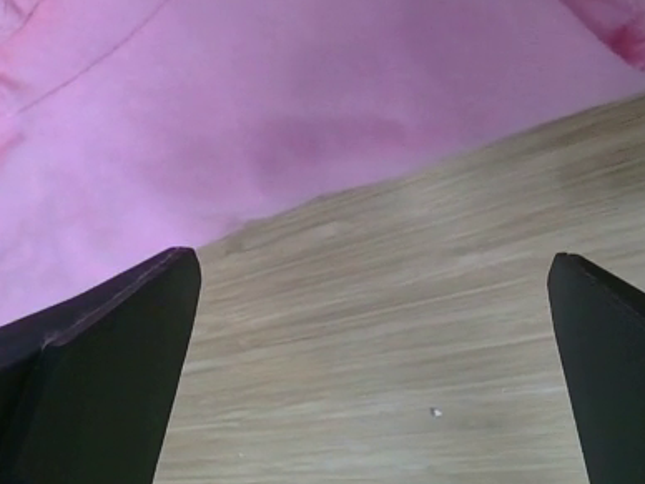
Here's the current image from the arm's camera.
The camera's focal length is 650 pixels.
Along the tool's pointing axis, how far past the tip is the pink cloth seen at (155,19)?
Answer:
approx. 2.8in
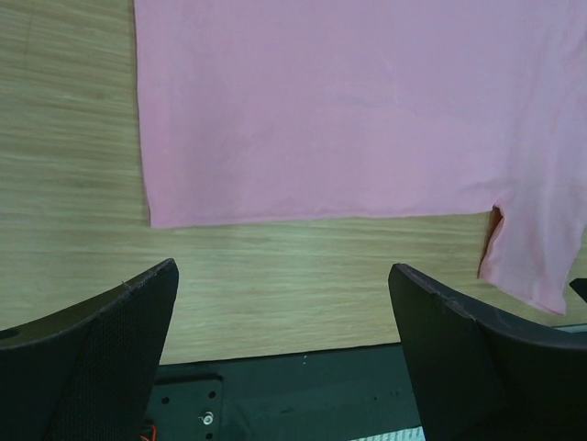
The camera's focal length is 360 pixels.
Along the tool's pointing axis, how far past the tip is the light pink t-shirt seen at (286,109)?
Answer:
approx. 8.2in
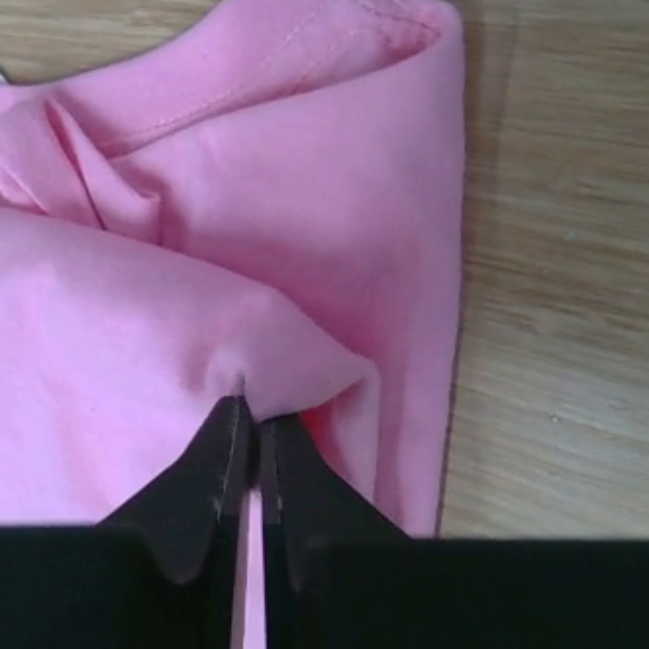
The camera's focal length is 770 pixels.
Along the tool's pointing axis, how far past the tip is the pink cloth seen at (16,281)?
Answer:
approx. 1.6in
